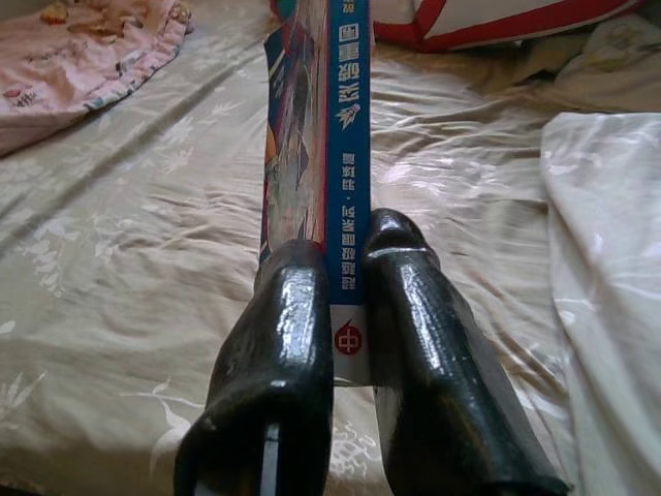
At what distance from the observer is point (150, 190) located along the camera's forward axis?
2.128ft

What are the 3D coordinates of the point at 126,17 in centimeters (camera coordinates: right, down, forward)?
(-54.8, -63.1, 114.6)

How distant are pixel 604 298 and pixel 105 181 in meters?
0.700

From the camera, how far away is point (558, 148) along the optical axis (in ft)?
1.764

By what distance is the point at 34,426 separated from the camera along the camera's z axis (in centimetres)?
40.7

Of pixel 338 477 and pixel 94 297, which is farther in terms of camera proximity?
pixel 94 297

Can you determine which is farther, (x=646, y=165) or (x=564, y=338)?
(x=646, y=165)

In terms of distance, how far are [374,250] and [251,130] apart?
2.353ft

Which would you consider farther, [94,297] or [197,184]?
[197,184]

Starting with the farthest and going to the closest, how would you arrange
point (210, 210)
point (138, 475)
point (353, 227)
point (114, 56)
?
point (114, 56) → point (210, 210) → point (138, 475) → point (353, 227)

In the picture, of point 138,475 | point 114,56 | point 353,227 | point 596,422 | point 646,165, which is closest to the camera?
point 353,227

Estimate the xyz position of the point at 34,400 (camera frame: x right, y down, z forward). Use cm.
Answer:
(-29.3, 15.8, 42.1)

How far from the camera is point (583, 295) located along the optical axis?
1.307 ft

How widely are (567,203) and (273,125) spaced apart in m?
0.414

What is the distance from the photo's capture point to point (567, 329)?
0.387m

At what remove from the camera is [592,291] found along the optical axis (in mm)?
388

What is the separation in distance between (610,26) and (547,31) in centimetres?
9.1

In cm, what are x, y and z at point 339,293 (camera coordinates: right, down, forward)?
(0.3, 1.0, 8.5)

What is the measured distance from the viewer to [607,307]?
1.187ft

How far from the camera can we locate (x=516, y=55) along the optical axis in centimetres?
80.2

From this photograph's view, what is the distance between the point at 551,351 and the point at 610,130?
0.299 meters

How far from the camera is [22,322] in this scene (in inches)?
19.04

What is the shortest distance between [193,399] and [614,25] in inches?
32.52
